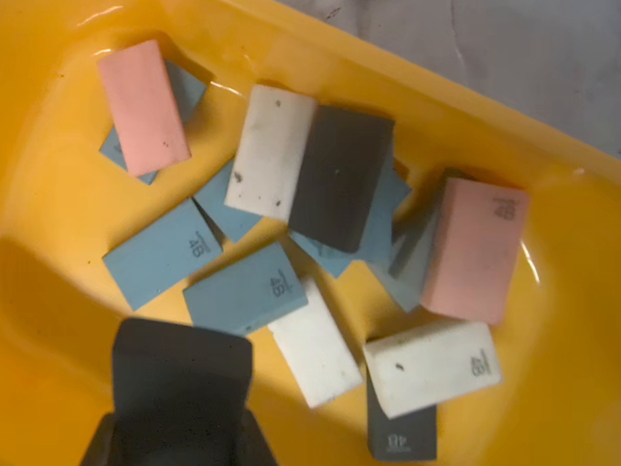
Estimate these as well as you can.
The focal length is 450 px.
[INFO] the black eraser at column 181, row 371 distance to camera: 0.08 m.
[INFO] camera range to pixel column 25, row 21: 0.12 m.
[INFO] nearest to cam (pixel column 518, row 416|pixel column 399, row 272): Pixel column 399, row 272.
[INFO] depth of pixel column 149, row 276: 0.17 m.
